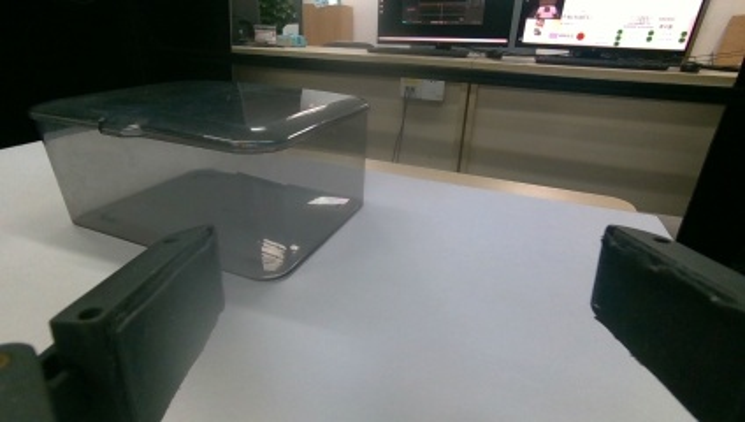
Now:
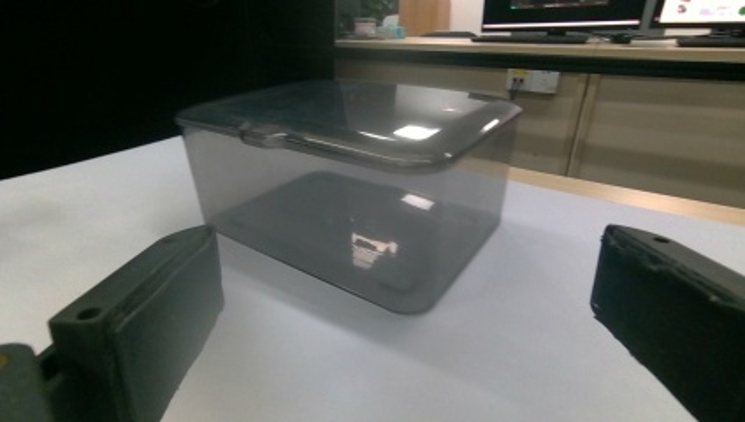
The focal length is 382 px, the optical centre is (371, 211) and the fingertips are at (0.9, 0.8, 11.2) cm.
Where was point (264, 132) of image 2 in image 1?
[121, 123]
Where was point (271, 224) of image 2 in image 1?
[141, 214]
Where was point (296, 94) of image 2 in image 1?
[164, 91]
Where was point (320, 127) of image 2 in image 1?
[177, 118]
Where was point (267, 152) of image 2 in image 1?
[127, 142]
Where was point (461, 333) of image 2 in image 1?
[314, 292]
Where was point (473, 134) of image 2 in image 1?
[316, 122]
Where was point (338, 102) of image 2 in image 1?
[202, 98]
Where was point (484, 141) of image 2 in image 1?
[323, 127]
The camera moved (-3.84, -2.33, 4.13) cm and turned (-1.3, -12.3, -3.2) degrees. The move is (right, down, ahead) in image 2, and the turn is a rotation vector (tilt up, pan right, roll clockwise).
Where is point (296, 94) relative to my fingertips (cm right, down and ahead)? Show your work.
In image 1: (164, 91)
Lens distortion: small
Corrected for the turn = (164, 91) rotated by (1.3, 12.3, 3.2) degrees = (266, 84)
Parallax in x = 266 - 296 = -30 px
Pixels from centre = 266 - 371 = -105 px
Depth = (focal length * move right - pixels from centre * move ahead) / parallax = (382 * (-3.84) - (-105) * 4.13) / (-30) = (-1466.88 - (-433.65)) / (-30) = -1033.23 / (-30) = 34.4 cm
Right of the camera = (x - centre x) * depth / focal length = (296 - 371) * 34.4 / 382 = -6.8 cm
Down from the camera = (y - centre y) * depth / focal length = (94 - 211) * 34.4 / 382 = -10.5 cm
From the fingertips = (right, down, depth) - fingertips = (-6.8, -10.5, 34.4) - (0.9, 0.8, 11.2) = (-7.7, -11.3, 23.2) cm
Between the fingers? no
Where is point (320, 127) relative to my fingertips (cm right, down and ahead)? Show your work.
In image 1: (177, 118)
Lens distortion: small
Corrected for the turn = (177, 118) rotated by (1.3, 12.3, 3.2) degrees = (276, 109)
Parallax in x = 276 - 320 = -44 px
Pixels from centre = 276 - 371 = -95 px
Depth = (focal length * move right - pixels from centre * move ahead) / parallax = (382 * (-3.84) - (-95) * 4.13) / (-44) = (-1466.88 - (-392.35)) / (-44) = -1074.53 / (-44) = 24.4 cm
Right of the camera = (x - centre x) * depth / focal length = (320 - 371) * 24.4 / 382 = -3.3 cm
Down from the camera = (y - centre y) * depth / focal length = (127 - 211) * 24.4 / 382 = -5.4 cm
From the fingertips = (right, down, depth) - fingertips = (-3.3, -5.4, 24.4) - (0.9, 0.8, 11.2) = (-4.2, -6.2, 13.2) cm
Between the fingers? no
